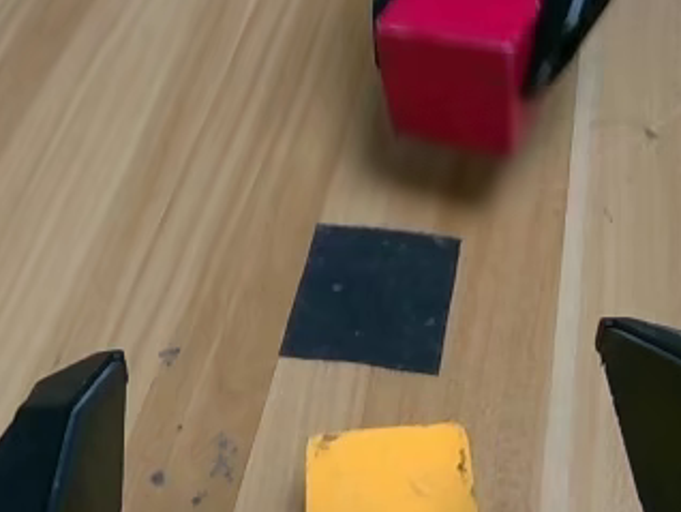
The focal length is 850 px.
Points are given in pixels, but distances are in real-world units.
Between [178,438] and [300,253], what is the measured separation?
0.078 m

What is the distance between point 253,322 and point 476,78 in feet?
0.329

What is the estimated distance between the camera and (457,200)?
29.9cm

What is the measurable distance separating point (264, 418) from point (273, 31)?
0.188m

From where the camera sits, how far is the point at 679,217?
11.18 inches

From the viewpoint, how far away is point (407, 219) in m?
0.296

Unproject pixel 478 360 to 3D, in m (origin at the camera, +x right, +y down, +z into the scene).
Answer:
(0.041, 0.032, 0.257)

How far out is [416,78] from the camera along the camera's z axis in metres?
0.256

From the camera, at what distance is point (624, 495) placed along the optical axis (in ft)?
0.738

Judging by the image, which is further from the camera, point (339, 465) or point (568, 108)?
point (568, 108)

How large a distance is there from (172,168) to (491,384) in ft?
0.483

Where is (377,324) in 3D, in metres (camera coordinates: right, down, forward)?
(0.011, 0.022, 0.268)

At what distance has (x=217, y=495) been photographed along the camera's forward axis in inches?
9.21

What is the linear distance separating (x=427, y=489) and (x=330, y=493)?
0.074 feet

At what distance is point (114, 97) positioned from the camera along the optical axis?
1.147 feet

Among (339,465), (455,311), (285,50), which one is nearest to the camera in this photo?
(339,465)

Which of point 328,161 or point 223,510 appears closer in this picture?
point 223,510

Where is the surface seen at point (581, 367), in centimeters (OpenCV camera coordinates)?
(7.0, 3.3, 25.2)

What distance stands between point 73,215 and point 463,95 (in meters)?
0.149

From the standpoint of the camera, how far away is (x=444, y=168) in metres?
0.309

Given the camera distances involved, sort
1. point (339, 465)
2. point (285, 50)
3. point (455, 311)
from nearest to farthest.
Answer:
1. point (339, 465)
2. point (455, 311)
3. point (285, 50)

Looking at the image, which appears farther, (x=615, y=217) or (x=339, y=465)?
(x=615, y=217)

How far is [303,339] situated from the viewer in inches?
10.48
